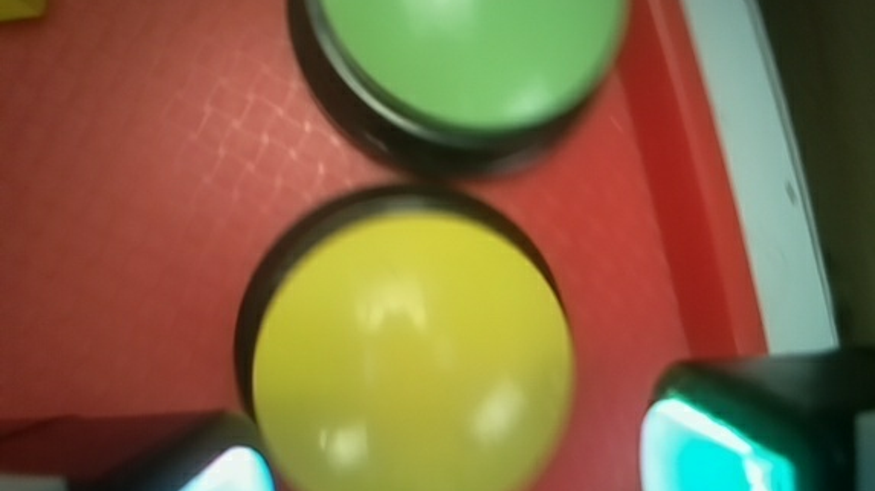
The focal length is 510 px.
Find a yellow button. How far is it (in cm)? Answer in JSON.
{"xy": [413, 371], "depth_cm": 10.6}
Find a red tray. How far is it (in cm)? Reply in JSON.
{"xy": [168, 142], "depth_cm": 13.1}
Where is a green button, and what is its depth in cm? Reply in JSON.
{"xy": [474, 0], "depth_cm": 10.6}
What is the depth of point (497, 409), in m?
0.111
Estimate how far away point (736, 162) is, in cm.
15.8
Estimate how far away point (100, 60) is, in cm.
12.6
